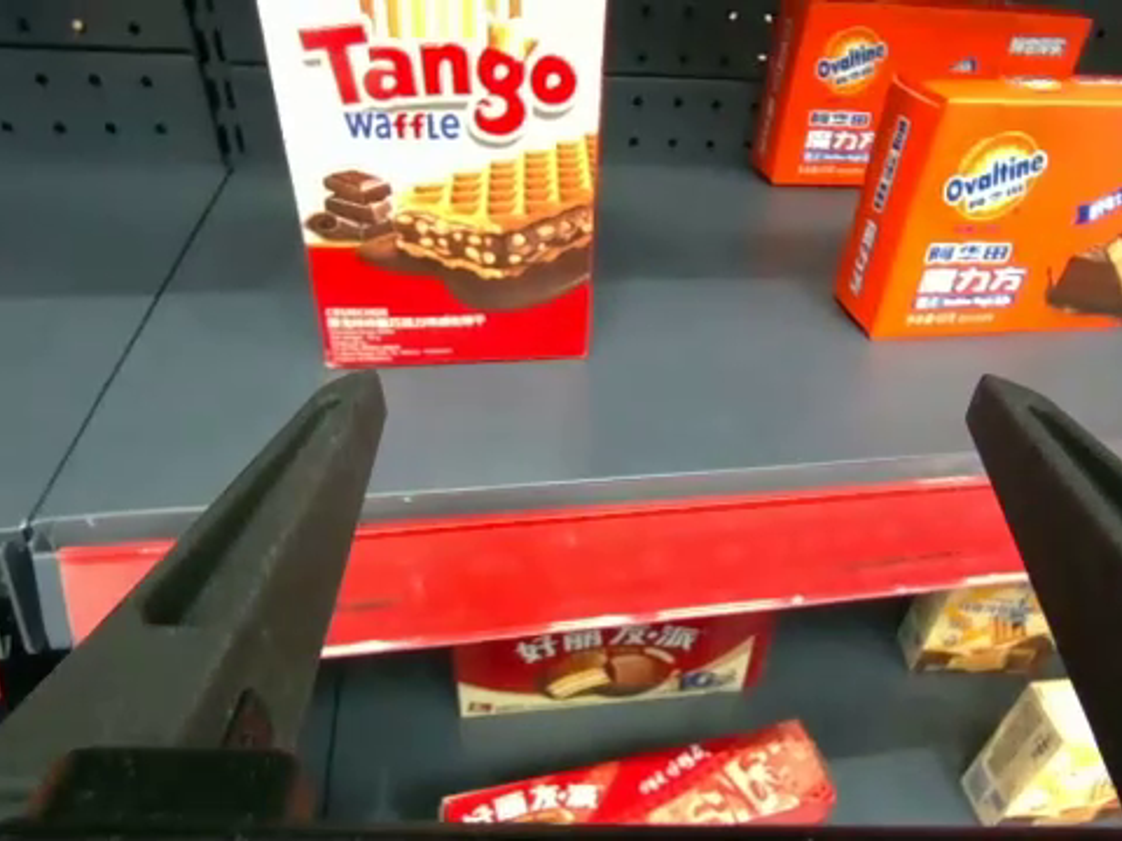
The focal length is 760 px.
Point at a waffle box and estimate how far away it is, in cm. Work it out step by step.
Position in the image: (445, 174)
Edges: (293, 184), (597, 184)
Size in pixels = 597 - 293 = 304 px
Real size ≈ 10.6 cm
Depth = focal length * real size / size in pixels = 760 * 10.6 / 304 = 26.5 cm
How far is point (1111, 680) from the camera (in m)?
0.087
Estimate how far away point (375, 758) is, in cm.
61.3
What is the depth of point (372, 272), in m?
0.279
